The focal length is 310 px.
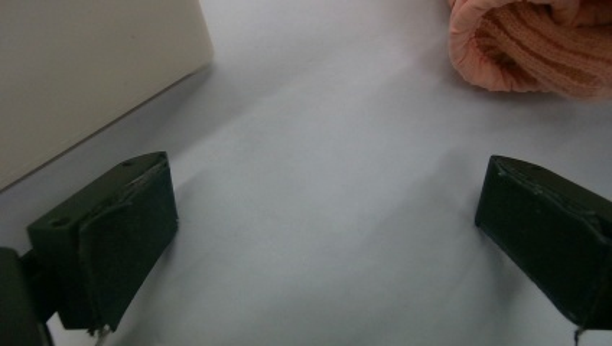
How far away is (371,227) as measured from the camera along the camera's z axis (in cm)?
10.6

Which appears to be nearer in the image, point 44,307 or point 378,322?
point 44,307

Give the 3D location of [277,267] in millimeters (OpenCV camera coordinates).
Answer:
(-9, 30, 99)

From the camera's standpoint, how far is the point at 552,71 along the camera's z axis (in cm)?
11.3

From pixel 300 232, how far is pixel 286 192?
0.015 metres

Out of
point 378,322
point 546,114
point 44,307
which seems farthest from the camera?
point 546,114

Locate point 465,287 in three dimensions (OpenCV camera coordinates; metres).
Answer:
(0.051, 0.037, 0.100)

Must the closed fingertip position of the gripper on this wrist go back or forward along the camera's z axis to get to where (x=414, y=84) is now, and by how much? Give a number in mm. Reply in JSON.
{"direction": "forward", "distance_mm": 23}

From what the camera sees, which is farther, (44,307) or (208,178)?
(208,178)

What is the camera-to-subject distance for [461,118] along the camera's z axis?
4.93 inches

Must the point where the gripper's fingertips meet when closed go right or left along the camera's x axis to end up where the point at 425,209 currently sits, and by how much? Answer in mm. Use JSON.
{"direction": "right", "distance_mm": 37}

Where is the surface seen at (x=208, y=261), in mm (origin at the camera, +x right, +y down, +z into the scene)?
(-30, 27, 97)

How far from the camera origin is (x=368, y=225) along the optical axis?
106mm

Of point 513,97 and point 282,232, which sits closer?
point 282,232

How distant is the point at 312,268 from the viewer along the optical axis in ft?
0.324

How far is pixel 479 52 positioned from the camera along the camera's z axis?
120 mm

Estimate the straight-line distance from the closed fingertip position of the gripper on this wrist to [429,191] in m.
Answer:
0.041

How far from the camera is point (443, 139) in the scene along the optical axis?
12.1 centimetres

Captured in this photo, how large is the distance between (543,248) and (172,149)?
4.48 inches

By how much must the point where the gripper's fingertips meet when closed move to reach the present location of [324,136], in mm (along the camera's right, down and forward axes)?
(2, -9, 11)

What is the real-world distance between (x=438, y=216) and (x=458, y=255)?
0.55 inches

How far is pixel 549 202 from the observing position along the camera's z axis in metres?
0.069

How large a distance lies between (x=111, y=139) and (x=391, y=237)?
0.106 m

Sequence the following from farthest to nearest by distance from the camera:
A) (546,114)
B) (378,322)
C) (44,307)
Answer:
(546,114) → (378,322) → (44,307)

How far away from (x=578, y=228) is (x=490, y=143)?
0.061 m

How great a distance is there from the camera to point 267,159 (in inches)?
4.46

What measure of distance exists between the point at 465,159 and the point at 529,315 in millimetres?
51
